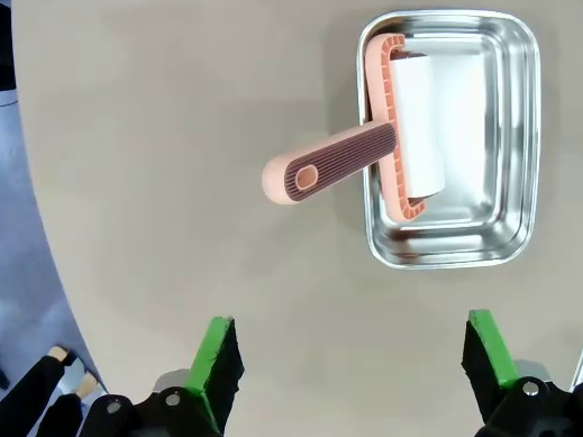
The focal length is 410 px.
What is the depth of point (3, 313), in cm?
150.7
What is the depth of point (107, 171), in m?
0.341
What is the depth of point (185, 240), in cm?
36.1
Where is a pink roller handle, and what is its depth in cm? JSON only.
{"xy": [294, 175], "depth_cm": 18.5}
